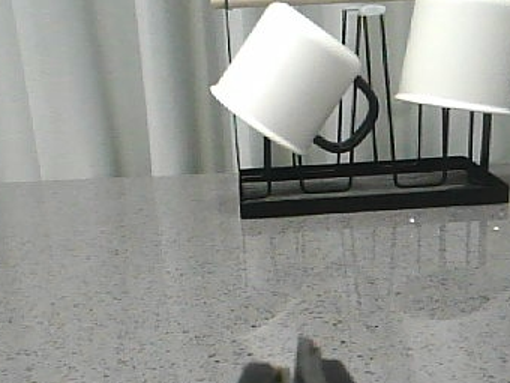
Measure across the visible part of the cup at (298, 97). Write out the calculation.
Actual span ≈ 8.8 cm
Opposite edges: (270, 138), (338, 41)
Apparent span = √((338 − 270)² + (138 − 41)²) = 118 px
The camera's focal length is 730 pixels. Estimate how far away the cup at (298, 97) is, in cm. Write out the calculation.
Depth = focal length × actual span / apparent span = 730 × 8.8 / 118 = 54.4 cm
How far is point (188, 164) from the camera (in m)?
0.795
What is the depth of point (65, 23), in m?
0.739
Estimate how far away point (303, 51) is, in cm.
54.7
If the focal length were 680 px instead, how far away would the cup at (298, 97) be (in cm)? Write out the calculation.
Depth = focal length × actual span / apparent span = 680 × 8.8 / 118 = 50.7 cm
